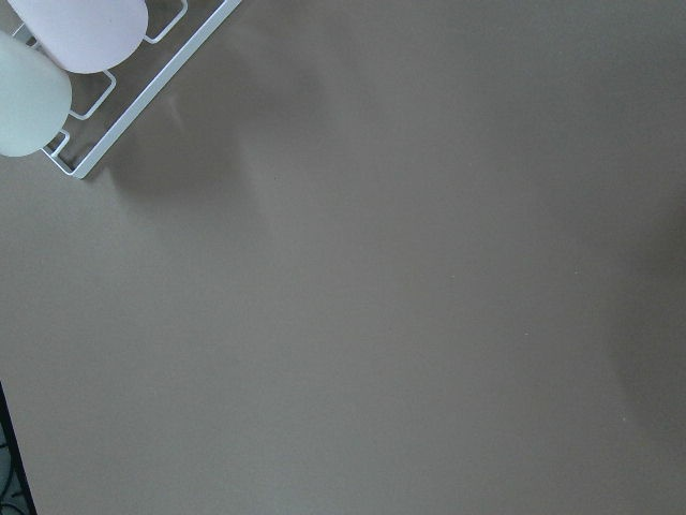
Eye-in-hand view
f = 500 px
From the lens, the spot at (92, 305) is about 422 mm away.
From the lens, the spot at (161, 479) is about 406 mm away.
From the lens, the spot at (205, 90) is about 421 mm away.
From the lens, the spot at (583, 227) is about 377 mm away.
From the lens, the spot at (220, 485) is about 399 mm away.
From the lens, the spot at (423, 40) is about 400 mm away.
